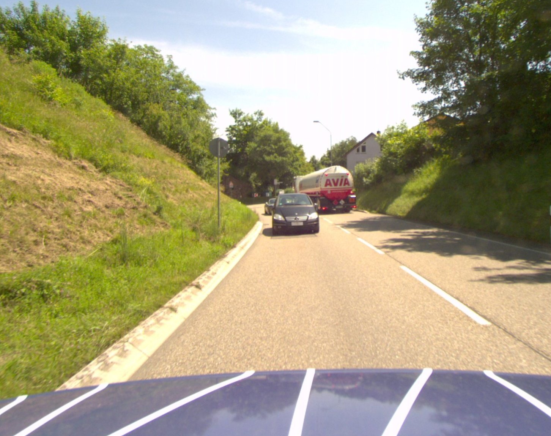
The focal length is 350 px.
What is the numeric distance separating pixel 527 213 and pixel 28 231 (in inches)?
500

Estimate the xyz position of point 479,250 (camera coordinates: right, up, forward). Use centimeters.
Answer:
(541, -85, 865)

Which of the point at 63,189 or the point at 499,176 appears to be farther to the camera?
the point at 499,176

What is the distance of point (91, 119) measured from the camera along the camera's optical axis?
50.1 feet

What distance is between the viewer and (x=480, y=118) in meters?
15.4

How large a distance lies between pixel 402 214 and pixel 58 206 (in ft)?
56.5

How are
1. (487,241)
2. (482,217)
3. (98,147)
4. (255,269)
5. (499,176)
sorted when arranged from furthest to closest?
(499,176) → (482,217) → (98,147) → (487,241) → (255,269)

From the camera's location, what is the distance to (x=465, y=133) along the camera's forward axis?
680 inches

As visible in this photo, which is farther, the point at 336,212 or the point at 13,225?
the point at 336,212

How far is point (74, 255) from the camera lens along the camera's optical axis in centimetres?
605

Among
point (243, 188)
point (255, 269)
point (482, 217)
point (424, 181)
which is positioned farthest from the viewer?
point (243, 188)

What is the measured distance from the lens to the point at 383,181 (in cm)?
2795

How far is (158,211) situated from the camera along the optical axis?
9684 mm

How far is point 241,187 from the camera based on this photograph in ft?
201

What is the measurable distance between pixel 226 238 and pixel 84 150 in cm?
461

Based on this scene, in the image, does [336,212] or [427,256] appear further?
[336,212]

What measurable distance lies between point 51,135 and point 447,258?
1064cm

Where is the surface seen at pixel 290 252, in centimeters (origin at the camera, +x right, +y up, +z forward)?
(47, -95, 979)

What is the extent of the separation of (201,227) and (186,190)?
501 cm

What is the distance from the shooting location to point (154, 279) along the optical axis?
620cm

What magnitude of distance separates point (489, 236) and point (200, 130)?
23.6m

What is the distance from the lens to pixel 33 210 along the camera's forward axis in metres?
6.42

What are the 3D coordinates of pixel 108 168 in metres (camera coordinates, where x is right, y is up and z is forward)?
(-4.53, 1.38, 10.04)
